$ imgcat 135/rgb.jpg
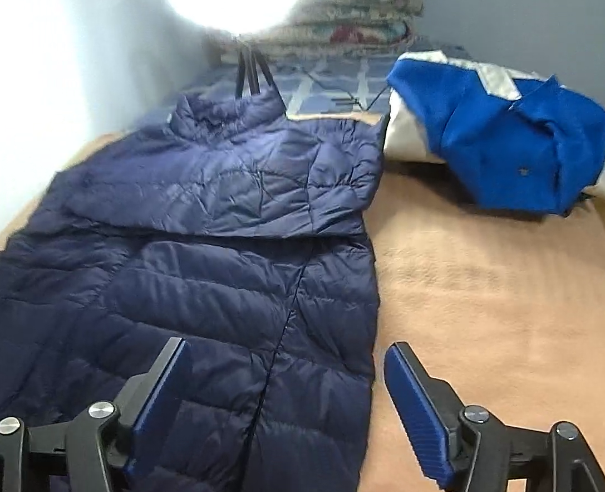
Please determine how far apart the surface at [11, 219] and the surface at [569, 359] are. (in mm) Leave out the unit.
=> 854
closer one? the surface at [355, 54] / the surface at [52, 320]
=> surface at [52, 320]
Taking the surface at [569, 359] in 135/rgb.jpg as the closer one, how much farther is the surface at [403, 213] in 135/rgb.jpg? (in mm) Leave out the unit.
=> 152
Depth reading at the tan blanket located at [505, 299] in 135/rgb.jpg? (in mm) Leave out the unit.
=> 272
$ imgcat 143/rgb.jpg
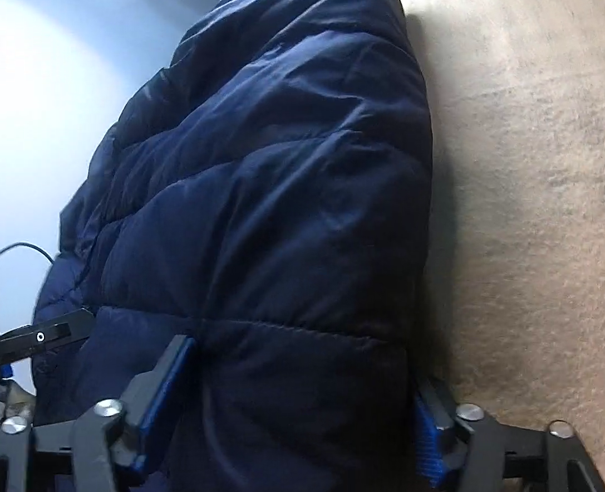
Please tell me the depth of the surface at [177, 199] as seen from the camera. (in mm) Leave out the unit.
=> 132
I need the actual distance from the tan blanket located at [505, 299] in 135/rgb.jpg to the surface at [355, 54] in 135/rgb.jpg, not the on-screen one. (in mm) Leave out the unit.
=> 996
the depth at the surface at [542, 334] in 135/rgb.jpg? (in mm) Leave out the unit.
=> 241
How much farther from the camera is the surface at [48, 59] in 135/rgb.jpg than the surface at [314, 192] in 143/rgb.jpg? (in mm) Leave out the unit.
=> 399
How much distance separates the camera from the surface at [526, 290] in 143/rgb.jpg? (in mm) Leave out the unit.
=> 104
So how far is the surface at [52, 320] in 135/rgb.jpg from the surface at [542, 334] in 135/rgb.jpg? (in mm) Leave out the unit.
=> 467
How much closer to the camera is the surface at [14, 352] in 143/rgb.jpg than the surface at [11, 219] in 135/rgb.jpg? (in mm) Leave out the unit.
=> 338
